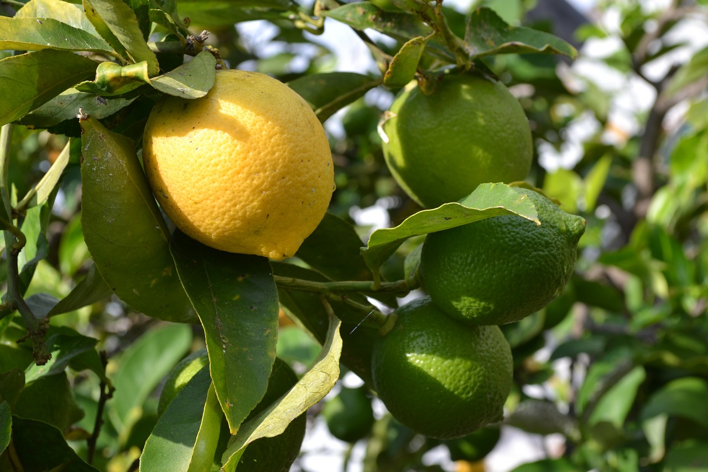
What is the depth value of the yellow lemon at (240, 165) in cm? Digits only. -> 36.4
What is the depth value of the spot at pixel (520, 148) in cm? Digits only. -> 45.3
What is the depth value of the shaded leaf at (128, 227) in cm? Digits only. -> 37.1
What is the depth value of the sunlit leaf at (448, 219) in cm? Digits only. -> 37.8
